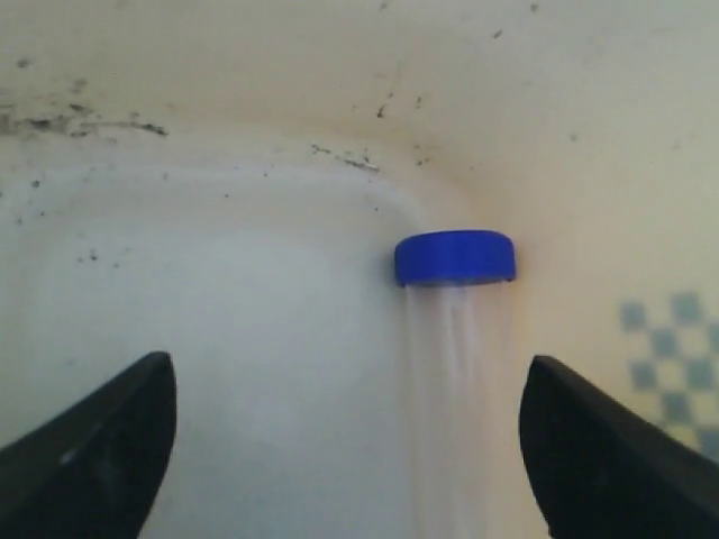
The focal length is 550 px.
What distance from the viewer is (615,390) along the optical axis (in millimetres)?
136

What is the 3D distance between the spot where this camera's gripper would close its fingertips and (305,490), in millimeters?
42

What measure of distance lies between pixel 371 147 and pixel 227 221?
0.157ft

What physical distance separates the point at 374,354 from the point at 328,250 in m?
0.03

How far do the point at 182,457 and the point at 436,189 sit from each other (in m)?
0.10

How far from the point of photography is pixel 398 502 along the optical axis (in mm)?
151

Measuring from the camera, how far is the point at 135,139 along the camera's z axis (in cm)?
15.2

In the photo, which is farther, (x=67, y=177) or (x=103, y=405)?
(x=67, y=177)

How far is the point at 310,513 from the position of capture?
0.14 metres

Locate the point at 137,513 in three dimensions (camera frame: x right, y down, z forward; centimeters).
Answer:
(-3.9, 4.8, 10.0)

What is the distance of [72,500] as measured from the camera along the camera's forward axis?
7.6 centimetres

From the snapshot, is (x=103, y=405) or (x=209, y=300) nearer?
(x=103, y=405)

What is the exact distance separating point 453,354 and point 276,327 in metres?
0.05

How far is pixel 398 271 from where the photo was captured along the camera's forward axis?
161 millimetres

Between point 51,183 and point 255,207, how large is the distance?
2.07 inches

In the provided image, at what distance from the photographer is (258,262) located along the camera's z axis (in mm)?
156

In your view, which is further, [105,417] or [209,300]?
[209,300]

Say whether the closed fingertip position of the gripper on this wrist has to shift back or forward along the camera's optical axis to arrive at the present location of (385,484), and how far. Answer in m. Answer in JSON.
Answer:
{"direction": "forward", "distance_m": 0.031}

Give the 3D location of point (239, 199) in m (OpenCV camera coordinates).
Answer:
(-0.034, -0.013, 0.159)

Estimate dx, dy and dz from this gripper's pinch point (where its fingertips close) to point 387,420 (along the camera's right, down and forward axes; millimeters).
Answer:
(9, 18, 36)

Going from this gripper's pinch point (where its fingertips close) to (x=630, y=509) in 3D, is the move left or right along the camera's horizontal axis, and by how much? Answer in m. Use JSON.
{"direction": "right", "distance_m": 0.040}

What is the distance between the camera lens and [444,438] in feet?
0.52

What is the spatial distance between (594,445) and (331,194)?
10.2 cm

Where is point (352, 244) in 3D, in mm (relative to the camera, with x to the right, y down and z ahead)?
(-2, 0, 167)

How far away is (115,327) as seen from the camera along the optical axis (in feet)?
0.46
